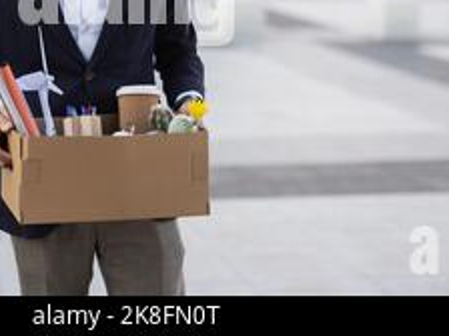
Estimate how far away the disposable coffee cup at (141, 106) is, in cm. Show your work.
Opposite edges: (138, 85), (138, 133)
Physical size: about 11.4 cm
Apparent size = 133 - 85 = 48 px
Focal length: about 1470 px
Distance from the camera = focal length * physical size / apparent size = 1470 * 11.4 / 48 = 349.1 cm
